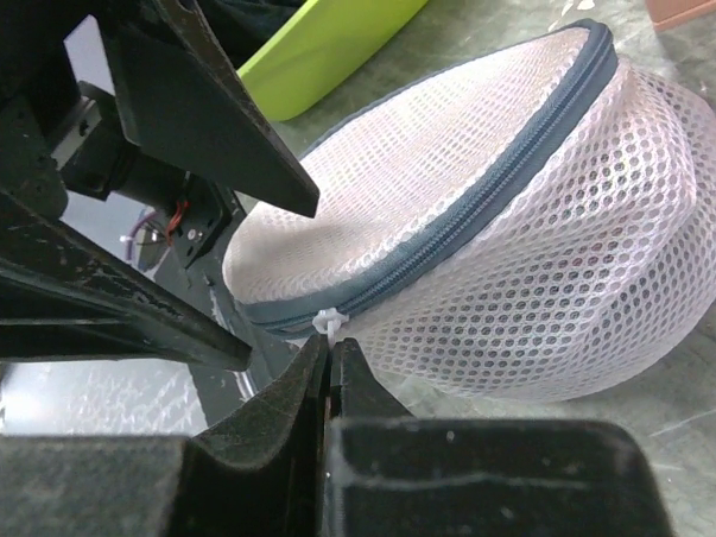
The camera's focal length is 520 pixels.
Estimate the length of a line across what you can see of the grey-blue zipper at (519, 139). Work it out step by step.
Actual span ≈ 9.5 cm
Endpoints: (388, 296), (609, 32)
Apparent span = √((609 - 388)² + (296 - 32)²) = 344 px
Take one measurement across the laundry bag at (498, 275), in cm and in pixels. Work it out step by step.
Actual span ≈ 12.8 cm
Endpoints: (428, 77), (543, 400)
Apparent span = √((543 - 428)² + (400 - 77)²) = 343 px
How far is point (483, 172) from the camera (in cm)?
13.1
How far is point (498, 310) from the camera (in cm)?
14.8
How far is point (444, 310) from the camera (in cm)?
14.9
